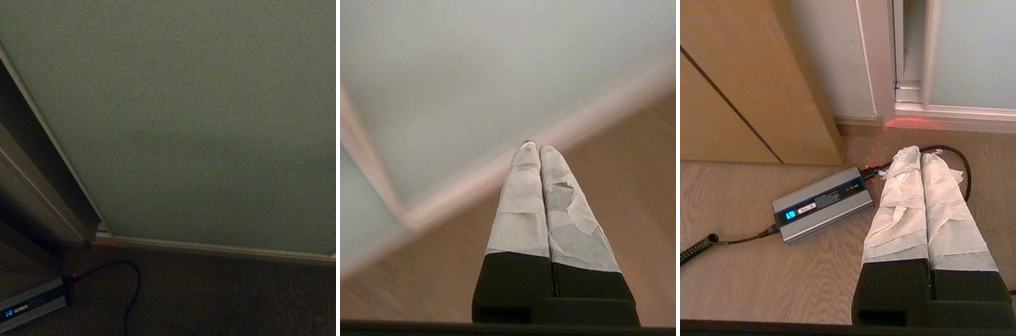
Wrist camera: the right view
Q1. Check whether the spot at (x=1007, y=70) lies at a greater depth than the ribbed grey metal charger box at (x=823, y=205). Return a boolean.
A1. false

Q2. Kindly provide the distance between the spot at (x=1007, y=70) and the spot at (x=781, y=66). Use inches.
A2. 18.2 in

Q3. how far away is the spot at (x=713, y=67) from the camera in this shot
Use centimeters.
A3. 50.8 cm

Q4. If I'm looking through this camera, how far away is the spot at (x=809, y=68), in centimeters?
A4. 52.3 cm

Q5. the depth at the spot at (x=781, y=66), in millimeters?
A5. 482 mm

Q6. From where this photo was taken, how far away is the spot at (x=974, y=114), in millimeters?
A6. 753 mm

